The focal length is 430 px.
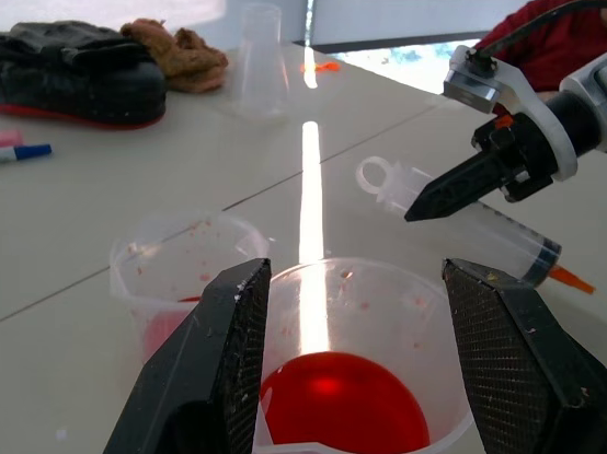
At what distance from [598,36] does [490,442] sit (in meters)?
1.280

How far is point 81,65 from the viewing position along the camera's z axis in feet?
1.564

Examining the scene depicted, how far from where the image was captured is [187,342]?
0.217 feet

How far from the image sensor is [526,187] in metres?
0.303

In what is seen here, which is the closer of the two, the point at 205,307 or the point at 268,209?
the point at 205,307

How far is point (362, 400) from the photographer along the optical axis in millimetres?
217

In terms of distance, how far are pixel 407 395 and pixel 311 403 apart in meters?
0.048

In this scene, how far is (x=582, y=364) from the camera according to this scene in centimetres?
6.0

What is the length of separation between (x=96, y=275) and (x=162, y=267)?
9.9 centimetres

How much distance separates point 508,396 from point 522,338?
0.011m

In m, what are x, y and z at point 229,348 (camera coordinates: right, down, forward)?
(-0.011, 0.019, 0.066)

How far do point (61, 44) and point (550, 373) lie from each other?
0.591m

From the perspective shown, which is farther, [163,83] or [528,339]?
[163,83]

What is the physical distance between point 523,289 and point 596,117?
0.897 feet

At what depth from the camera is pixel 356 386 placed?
0.726 ft

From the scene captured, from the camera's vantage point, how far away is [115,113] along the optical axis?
19.86 inches

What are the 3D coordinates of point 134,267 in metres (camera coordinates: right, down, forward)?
(-0.090, 0.022, 0.233)

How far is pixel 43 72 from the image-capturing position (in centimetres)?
48.6

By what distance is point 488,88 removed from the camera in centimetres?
29.9

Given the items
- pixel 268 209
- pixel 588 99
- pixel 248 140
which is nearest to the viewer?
pixel 588 99

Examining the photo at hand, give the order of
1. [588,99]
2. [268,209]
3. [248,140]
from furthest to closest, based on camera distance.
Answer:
[248,140] > [268,209] > [588,99]

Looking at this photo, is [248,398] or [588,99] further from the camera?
[588,99]

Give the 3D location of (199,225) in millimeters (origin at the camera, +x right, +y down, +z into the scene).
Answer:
(-60, 0, 252)
